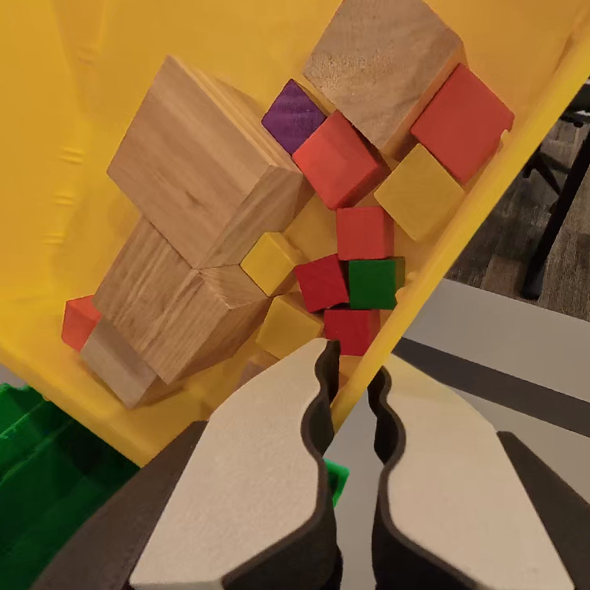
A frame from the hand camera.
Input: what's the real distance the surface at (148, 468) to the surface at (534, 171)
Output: About 329.9 cm
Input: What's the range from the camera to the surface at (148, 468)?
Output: About 8.1 cm
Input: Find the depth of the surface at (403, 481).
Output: About 7.3 cm
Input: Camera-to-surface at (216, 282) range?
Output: About 17.4 cm
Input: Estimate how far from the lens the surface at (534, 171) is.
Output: About 286.0 cm
